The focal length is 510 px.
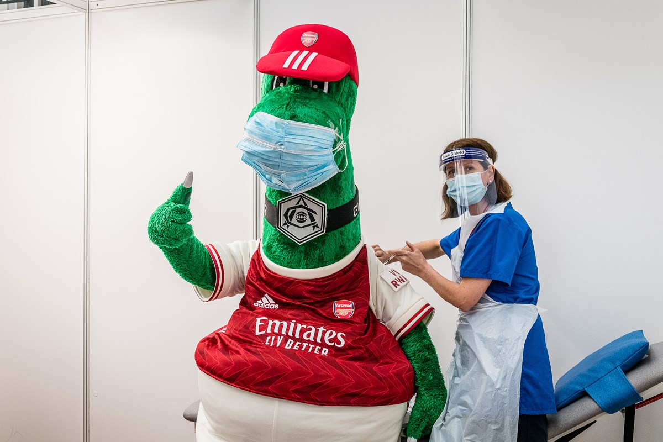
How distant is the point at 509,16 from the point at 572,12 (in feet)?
0.78

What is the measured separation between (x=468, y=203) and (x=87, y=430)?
2320 millimetres

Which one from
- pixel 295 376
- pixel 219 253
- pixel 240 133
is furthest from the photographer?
pixel 240 133

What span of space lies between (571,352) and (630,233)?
53 cm

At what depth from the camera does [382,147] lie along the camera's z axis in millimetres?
2219

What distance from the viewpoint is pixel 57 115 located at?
8.64 feet

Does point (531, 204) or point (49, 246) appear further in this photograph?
point (49, 246)

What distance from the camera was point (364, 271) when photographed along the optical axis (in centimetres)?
134

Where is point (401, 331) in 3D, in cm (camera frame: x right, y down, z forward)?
(19, 30, 136)

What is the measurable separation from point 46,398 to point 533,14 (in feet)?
9.80

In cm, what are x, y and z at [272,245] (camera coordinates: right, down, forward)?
(-15, 6, 130)

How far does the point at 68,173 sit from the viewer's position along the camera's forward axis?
2.64 meters

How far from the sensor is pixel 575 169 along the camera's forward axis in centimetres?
206

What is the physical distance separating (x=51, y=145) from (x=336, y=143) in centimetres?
208

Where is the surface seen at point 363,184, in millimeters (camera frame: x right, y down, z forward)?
(142, -159, 2246)

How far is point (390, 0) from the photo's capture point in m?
2.20

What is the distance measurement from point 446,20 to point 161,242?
1561 millimetres

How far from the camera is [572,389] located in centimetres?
155

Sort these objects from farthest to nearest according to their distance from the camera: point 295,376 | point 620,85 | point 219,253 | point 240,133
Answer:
point 240,133 → point 620,85 → point 219,253 → point 295,376

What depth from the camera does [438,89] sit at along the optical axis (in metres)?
2.15

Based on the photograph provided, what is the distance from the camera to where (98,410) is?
2637 mm

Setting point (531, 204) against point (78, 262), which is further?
point (78, 262)

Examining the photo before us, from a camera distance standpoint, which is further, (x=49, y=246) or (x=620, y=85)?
(x=49, y=246)
